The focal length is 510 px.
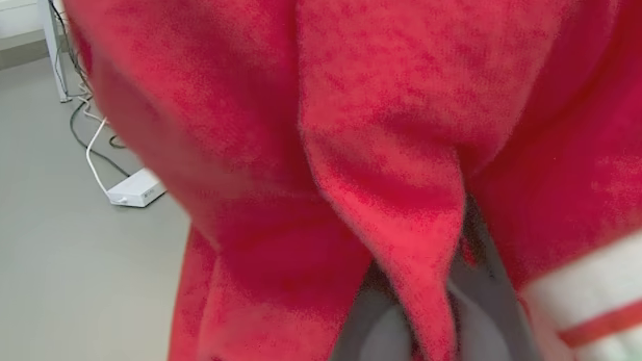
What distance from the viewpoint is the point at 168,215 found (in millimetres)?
1218

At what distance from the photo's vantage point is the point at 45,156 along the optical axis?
63.33 inches

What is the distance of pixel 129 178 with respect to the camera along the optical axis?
4.498 feet

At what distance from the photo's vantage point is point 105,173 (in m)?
1.46

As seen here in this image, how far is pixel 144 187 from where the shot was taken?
1.29m

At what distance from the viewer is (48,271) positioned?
1107 millimetres

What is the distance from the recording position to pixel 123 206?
1292mm

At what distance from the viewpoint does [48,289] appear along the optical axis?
3.451ft
